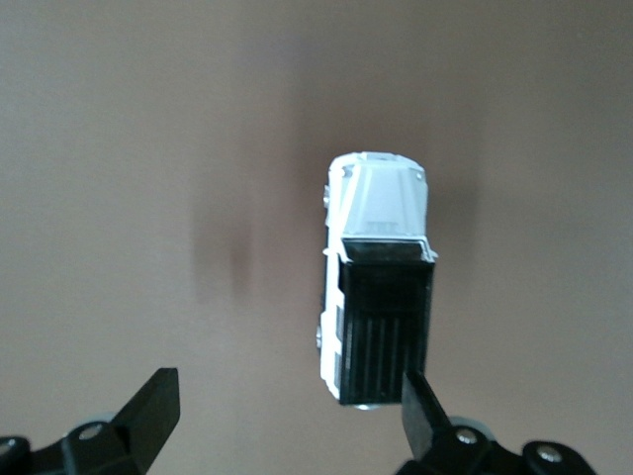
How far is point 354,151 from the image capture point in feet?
0.704

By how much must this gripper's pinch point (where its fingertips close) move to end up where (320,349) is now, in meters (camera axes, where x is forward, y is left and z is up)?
(0.064, -0.012, -0.006)

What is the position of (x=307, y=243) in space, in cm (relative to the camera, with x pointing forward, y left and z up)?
(22.0, 0.7, -0.3)

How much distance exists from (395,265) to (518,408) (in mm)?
160

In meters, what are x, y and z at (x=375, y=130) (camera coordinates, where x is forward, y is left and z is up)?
(0.214, -0.032, 0.061)

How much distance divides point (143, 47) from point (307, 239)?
13.3 centimetres

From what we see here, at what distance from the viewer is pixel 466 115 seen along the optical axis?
0.217 metres

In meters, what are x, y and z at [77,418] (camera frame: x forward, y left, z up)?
(0.222, 0.141, -0.105)

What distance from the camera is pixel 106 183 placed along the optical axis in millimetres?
205

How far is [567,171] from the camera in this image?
0.746 ft

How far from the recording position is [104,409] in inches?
8.77

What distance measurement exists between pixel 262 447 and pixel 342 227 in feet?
0.498

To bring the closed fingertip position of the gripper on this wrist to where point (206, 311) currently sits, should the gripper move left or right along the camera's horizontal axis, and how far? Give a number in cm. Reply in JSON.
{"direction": "left", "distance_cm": 5.4}

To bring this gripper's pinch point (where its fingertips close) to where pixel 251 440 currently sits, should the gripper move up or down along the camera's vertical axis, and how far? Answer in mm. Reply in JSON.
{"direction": "down", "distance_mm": 64}

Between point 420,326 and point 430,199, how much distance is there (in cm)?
8.3

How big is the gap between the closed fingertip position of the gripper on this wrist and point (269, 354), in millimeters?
66

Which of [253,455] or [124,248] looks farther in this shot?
[253,455]

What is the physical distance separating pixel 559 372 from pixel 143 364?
25.9 cm

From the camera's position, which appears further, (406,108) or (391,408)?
(391,408)

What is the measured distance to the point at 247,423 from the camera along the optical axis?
0.759 feet

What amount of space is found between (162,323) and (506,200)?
8.41 inches

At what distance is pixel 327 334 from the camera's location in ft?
0.652

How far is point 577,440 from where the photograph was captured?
10.00 inches

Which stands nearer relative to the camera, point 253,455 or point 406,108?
point 406,108

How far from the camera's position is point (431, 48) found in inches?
8.28
